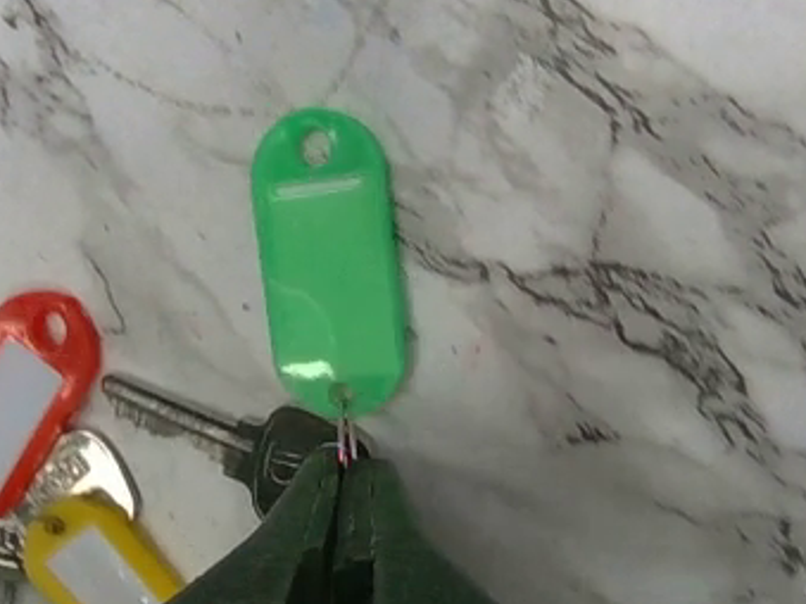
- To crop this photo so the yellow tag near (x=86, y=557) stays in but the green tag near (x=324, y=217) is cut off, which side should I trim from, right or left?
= right
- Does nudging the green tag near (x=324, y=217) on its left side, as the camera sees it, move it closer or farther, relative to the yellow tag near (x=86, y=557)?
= farther
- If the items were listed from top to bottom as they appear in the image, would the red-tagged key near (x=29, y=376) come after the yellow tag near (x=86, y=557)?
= no
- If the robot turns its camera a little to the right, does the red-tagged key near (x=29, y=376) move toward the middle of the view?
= no
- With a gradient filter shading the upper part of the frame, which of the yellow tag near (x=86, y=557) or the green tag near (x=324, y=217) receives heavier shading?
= the green tag
